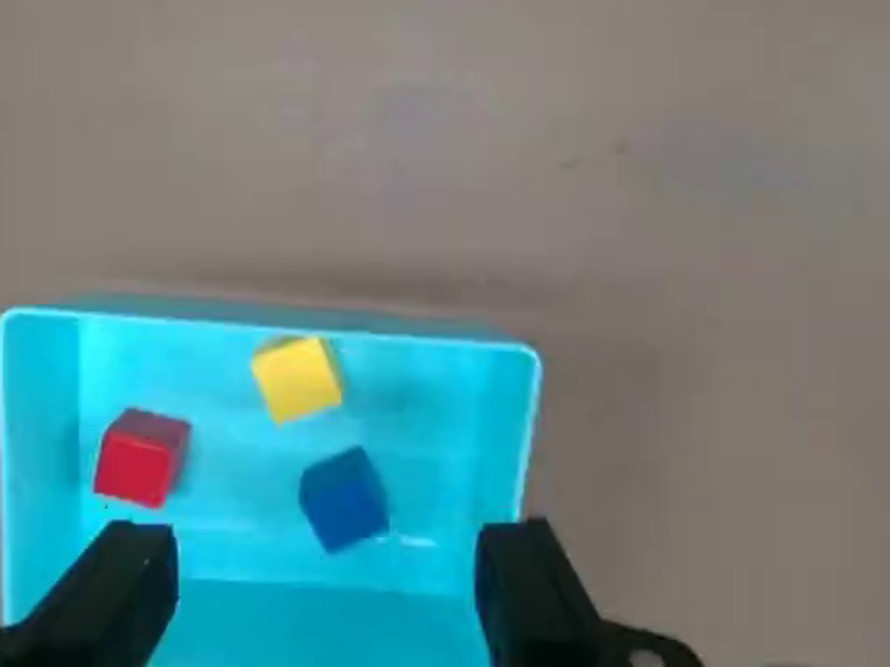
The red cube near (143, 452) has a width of 54 millimeters.
